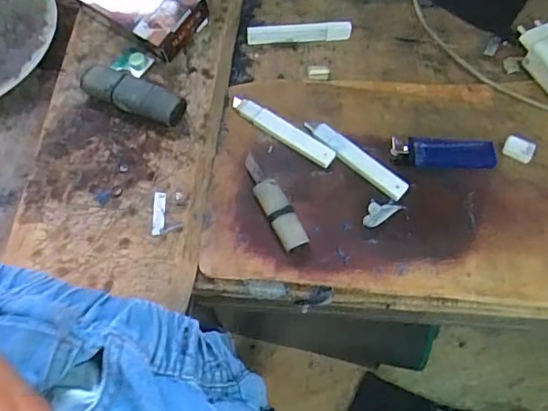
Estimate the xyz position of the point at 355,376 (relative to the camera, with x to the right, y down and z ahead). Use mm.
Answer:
(172, 360, 1114)

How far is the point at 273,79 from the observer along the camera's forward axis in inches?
17.58

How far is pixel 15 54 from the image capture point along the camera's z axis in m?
0.437

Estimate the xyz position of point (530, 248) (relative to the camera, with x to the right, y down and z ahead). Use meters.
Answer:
(0.187, 0.031, 0.385)

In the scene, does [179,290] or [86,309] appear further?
[179,290]

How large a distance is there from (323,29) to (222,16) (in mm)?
88

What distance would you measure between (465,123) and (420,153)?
53 millimetres

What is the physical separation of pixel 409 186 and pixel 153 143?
7.68 inches

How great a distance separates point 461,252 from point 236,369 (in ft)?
0.595

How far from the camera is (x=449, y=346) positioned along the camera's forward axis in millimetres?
1123

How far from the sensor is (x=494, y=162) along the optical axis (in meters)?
0.413

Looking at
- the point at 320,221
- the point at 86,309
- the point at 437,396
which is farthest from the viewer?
the point at 437,396

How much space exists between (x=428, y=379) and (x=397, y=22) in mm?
847

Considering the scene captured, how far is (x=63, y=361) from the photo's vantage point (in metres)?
0.297

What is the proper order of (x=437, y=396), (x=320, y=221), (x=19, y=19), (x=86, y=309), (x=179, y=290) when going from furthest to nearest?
(x=437, y=396)
(x=19, y=19)
(x=320, y=221)
(x=179, y=290)
(x=86, y=309)

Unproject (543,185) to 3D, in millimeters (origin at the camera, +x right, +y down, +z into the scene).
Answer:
(210, -16, 412)

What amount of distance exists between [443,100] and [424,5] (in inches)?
4.21

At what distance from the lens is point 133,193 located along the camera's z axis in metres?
0.379

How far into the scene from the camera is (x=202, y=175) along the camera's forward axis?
390mm

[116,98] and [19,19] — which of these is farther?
[19,19]

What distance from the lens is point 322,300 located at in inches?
14.61

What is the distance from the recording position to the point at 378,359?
103.7cm

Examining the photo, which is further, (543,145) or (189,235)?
(543,145)
